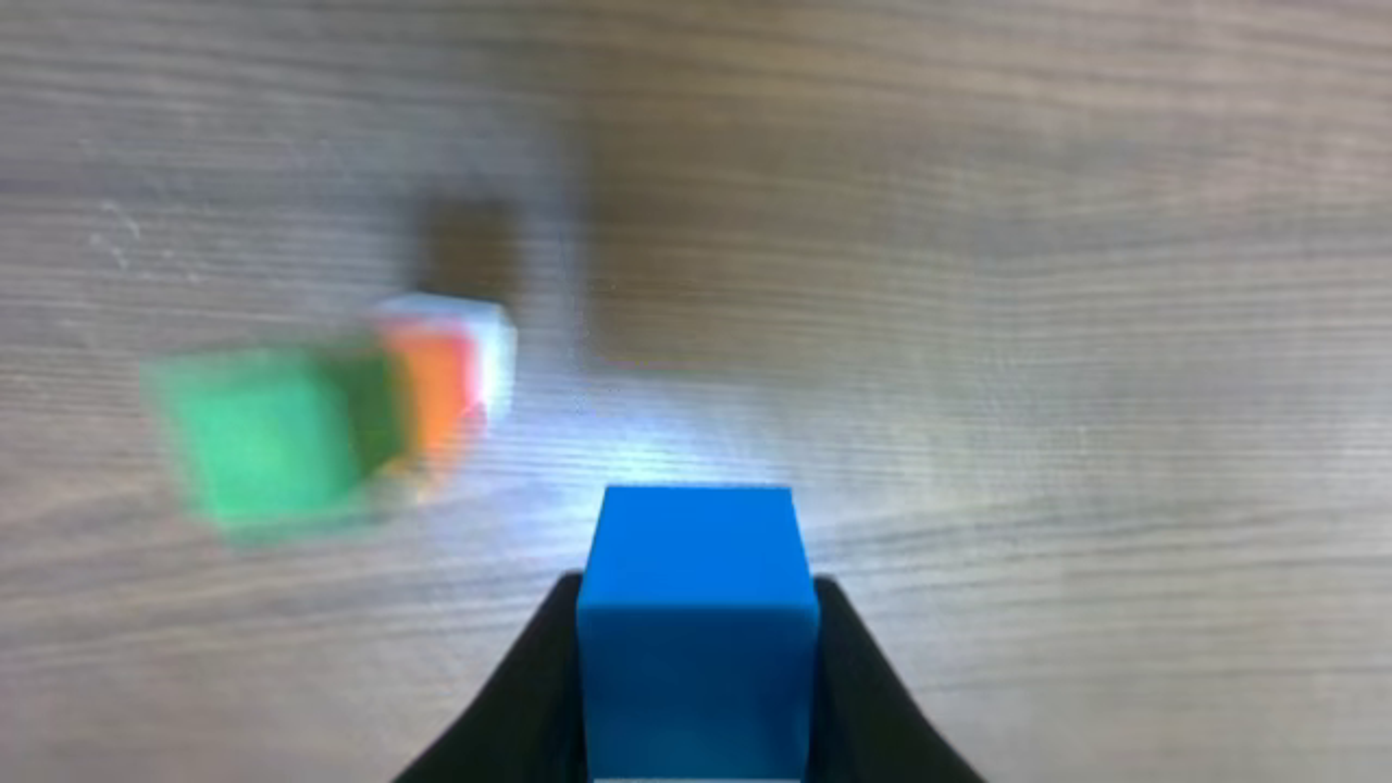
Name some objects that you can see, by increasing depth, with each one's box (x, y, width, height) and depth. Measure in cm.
- green cube: [148, 341, 259, 198], 11.1 cm
- orange cube: [381, 320, 100, 150], 16.0 cm

